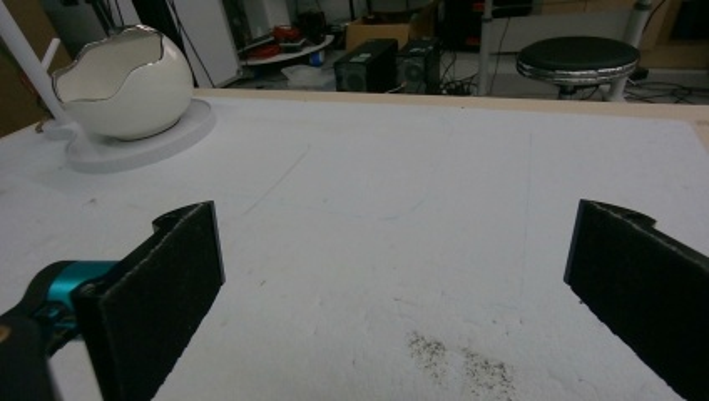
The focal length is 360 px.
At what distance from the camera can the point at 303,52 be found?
2.85m

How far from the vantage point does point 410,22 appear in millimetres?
2414

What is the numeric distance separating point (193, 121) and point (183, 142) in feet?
0.14

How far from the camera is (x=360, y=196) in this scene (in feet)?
0.95

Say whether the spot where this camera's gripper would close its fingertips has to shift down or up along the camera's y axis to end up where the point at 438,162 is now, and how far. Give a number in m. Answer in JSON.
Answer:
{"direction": "up", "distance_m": 0.039}

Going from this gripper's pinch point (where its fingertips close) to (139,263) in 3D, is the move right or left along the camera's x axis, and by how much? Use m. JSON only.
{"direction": "left", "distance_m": 0.045}

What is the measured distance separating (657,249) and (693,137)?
332mm

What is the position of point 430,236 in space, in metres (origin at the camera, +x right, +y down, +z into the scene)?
(0.052, 0.025, 0.245)

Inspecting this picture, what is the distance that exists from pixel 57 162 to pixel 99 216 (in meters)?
0.17

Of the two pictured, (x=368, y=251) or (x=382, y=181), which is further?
(x=382, y=181)

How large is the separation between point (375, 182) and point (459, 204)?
0.236 ft

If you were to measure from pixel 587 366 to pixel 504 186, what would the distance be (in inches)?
5.68

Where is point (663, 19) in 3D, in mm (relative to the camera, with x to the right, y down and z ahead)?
(1778, -1041, 2081)

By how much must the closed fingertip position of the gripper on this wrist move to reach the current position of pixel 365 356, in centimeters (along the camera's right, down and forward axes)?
(-0.3, 7.2, 6.9)

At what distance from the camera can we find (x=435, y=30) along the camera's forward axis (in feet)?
9.38

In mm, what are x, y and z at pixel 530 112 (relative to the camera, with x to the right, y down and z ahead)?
(182, -90, 372)

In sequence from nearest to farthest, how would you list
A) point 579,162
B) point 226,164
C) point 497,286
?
point 497,286 < point 579,162 < point 226,164

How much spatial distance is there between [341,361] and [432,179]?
16.8 cm

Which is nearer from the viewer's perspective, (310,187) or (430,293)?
(430,293)

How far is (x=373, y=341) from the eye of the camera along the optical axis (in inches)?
7.38

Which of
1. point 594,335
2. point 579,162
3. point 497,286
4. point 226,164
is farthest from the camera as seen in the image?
point 226,164

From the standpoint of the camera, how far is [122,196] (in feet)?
1.11

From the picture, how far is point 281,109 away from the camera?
464 millimetres

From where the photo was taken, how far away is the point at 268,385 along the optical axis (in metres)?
0.17

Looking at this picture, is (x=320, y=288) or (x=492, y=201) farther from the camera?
(x=492, y=201)

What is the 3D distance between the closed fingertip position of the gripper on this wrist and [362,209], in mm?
165

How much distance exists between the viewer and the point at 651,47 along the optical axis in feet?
7.14
